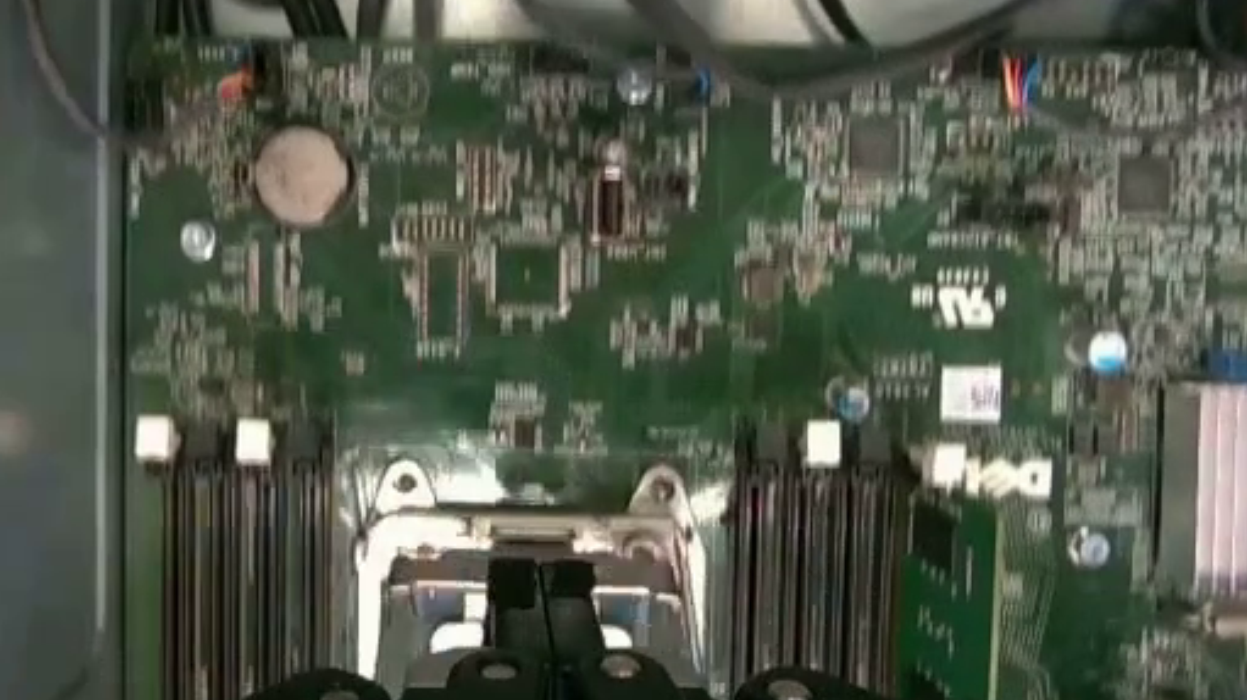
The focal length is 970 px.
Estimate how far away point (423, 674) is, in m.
0.114
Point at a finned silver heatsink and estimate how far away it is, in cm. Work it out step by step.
Location: (1218, 432)
Edge pixels: (1217, 386), (1217, 598)
Size in pixels = 598 - 386 = 212 px
Real size ~ 4.4 cm
Depth = focal length * real size / size in pixels = 970 * 4.4 / 212 = 20.1 cm
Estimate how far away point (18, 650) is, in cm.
17.5
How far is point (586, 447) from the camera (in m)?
0.211
